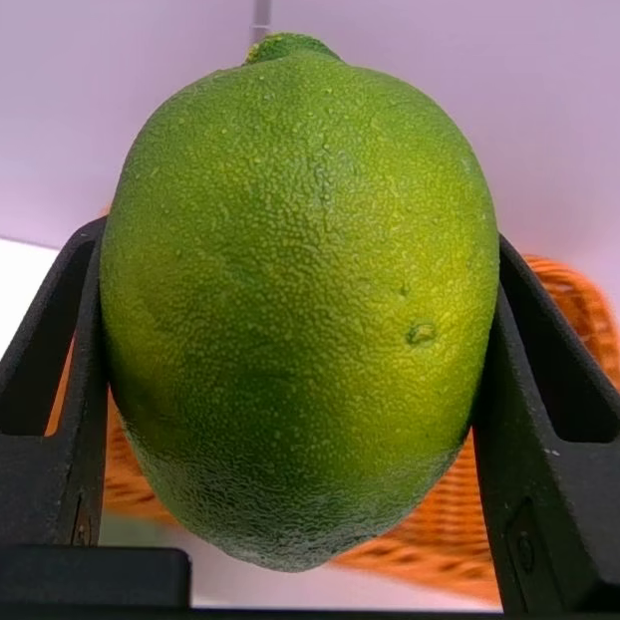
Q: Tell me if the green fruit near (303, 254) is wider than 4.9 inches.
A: No
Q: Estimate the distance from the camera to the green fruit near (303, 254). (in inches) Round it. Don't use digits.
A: Three inches
